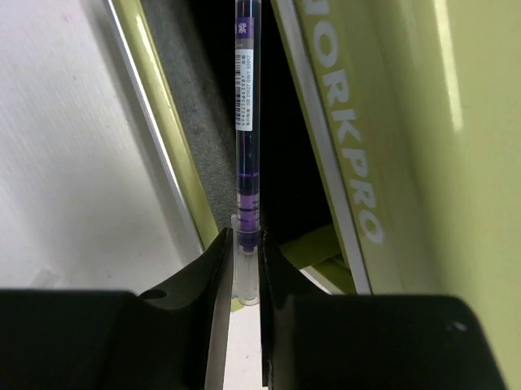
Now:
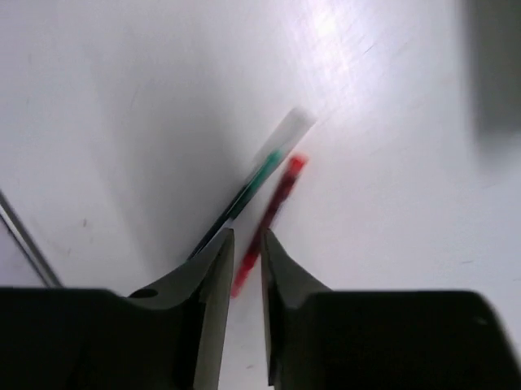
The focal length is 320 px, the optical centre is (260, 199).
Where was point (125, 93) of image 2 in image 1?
out of view
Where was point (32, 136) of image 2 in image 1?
out of view
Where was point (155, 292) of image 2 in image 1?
on the gripper
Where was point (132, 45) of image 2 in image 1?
out of view
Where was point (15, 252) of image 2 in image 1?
out of view
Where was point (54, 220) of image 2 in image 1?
out of view
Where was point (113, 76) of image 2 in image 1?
out of view
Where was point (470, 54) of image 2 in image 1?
[170, 220]
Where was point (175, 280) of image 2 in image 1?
on the gripper
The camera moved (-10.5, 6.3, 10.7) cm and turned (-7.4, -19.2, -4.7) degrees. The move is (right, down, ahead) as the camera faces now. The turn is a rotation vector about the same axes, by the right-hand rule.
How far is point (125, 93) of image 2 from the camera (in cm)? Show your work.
Match in image 1: out of view, so can't triangulate
Estimated depth ≈ 19.5 cm
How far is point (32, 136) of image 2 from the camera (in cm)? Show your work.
Match in image 1: out of view, so can't triangulate
Estimated depth ≈ 20.5 cm
